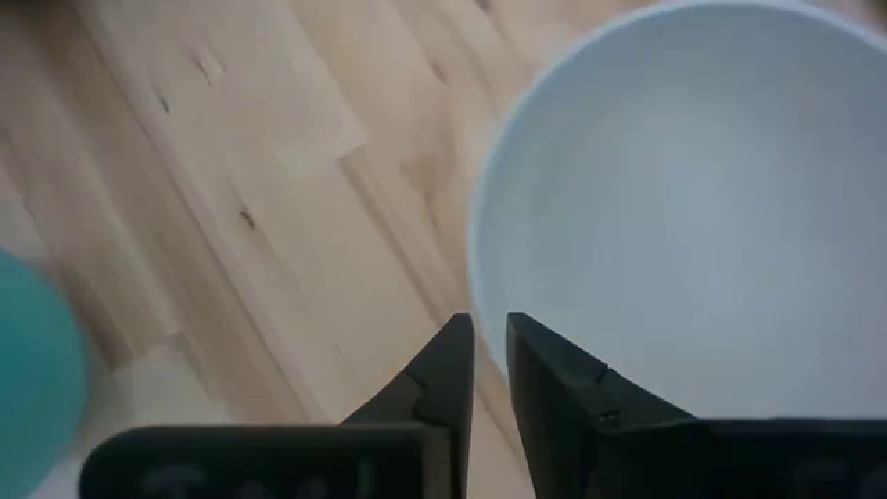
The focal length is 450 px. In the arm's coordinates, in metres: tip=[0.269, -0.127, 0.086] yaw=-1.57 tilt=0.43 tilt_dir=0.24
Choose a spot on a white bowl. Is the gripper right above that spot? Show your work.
White bowl: at (679, 229)
Spot straight below the gripper: (492, 305)
Error right in the picture: about 0.083 m
Error up in the picture: about 0.033 m
Picture right, in the arm's axes = (cos(yaw), sin(yaw)) = (cos(-1.57), sin(-1.57)) = (0.001, -1.000)
Picture up, in the arm's axes = (-sin(yaw), cos(yaw)) = (1.000, 0.001)
Move = error right * picture right + error up * picture up = 0.083 * (0.001, -1.000) + 0.033 * (1.000, 0.001) = (0.033, -0.083) m
Target = tip + move = (0.269, -0.127) + (0.033, -0.083) = (0.302, -0.210) m
Length of the move = sqrt(0.033^2 + (-0.083)^2) = 0.089 m
Lined up (within 0.02 m)? 0.089 >= 0.02, so no
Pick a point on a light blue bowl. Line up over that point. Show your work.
Light blue bowl: at (42, 340)
Spot straight below the gripper: (492, 305)
Error right in the picture: about -0.225 m
Error up in the picture: about -0.021 m
Picture right, in the arm's axes = (cos(yaw), sin(yaw)) = (cos(-1.57), sin(-1.57)) = (0.001, -1.000)
Picture up, in the arm's axes = (-sin(yaw), cos(yaw)) = (1.000, 0.001)
Move = error right * picture right + error up * picture up = -0.225 * (0.001, -1.000) + (-0.021) * (1.000, 0.001) = (-0.021, 0.225) m
Target = tip + move = (0.269, -0.127) + (-0.021, 0.225) = (0.248, 0.098) m
Length of the move = sqrt((-0.021)^2 + 0.225^2) = 0.226 m
Lined up before moving (within 0.02 m)? 0.226 >= 0.02, so no
